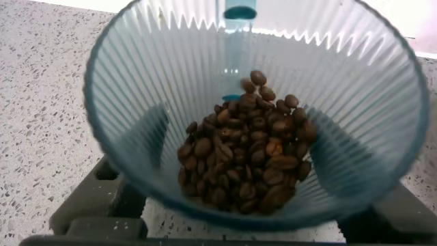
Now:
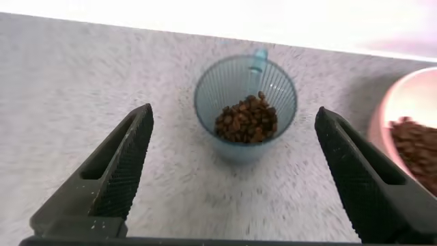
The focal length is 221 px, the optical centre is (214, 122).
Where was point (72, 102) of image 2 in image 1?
out of view
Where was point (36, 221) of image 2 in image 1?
on the gripper
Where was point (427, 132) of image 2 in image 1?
out of view
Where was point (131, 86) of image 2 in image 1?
[45, 87]
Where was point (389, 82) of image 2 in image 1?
out of view
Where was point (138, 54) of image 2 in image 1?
[71, 41]
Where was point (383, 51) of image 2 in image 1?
out of view
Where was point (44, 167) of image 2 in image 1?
out of view
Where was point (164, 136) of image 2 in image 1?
[78, 176]
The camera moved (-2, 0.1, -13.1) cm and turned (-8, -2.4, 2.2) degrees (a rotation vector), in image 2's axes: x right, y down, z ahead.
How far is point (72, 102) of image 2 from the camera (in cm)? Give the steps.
Match in image 1: out of view, so can't triangulate
Estimated depth ≈ 31.9 cm
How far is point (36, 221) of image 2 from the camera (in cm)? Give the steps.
Match in image 1: it moves with the camera, so can't triangulate
Estimated depth ≈ 6.2 cm
